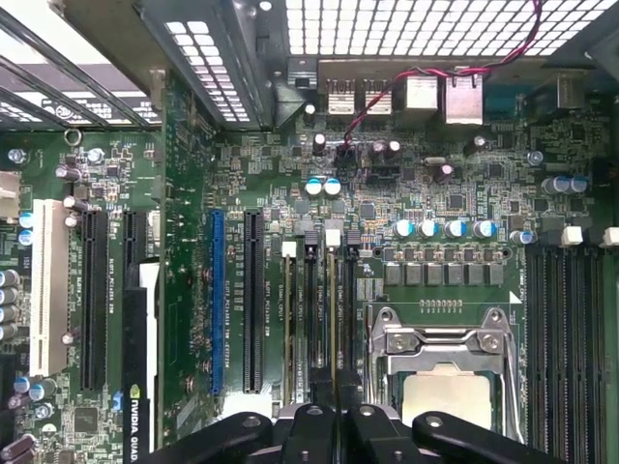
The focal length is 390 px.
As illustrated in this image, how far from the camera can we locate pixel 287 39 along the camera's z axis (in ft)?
0.493

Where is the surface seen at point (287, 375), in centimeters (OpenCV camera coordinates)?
(-1.0, 6.9, 19.2)

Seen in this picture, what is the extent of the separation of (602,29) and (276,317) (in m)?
0.181

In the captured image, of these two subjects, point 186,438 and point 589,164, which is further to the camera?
point 589,164

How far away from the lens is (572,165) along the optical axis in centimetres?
19.8

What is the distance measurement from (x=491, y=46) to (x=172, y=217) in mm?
143

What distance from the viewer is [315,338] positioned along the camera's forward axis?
0.635ft

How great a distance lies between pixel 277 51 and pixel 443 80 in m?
0.076

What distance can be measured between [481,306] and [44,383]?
22.6cm

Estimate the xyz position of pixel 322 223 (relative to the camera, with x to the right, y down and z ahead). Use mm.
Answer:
(8, -7, 198)

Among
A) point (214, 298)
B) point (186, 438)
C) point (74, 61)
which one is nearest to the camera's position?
point (186, 438)

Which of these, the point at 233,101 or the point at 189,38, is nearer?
the point at 189,38

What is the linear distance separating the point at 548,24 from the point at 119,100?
0.565ft

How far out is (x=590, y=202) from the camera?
0.198m

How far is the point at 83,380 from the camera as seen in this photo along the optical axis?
0.187 m

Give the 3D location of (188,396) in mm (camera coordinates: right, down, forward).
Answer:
(-47, 62, 149)

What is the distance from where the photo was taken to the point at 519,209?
198 millimetres

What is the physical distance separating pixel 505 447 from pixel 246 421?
0.068 meters

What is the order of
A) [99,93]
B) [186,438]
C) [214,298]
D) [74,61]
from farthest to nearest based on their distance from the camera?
1. [214,298]
2. [99,93]
3. [74,61]
4. [186,438]

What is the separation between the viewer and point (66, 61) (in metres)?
0.129

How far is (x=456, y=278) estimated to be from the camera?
0.624ft

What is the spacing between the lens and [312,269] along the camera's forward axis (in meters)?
0.194

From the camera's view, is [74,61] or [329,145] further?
[329,145]
